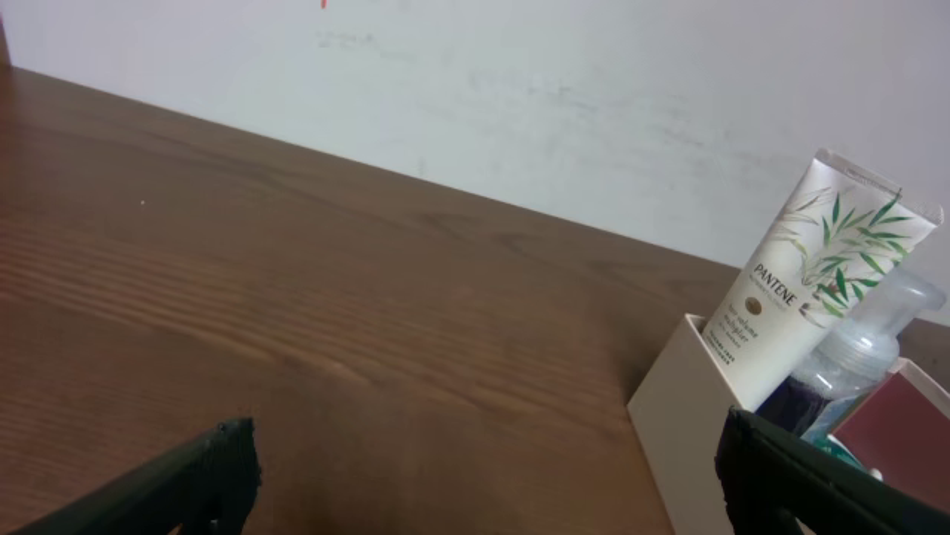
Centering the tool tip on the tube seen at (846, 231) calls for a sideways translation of 7.1 inches right.
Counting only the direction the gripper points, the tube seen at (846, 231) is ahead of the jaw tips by 5.8 inches.
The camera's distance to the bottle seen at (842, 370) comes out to 11.0 inches.
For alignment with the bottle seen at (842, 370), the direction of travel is right.
